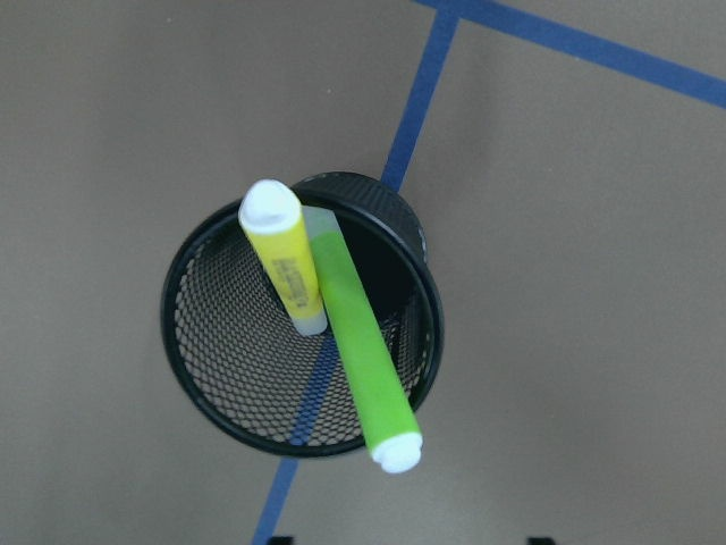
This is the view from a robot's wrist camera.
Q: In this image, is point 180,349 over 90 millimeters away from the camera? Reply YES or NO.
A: YES
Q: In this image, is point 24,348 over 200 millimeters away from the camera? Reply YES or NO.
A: YES
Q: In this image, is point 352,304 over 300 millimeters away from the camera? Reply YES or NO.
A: NO
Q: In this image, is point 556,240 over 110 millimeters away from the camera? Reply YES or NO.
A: YES
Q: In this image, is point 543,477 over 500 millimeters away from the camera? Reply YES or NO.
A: NO
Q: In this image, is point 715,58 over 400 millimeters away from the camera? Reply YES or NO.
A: NO
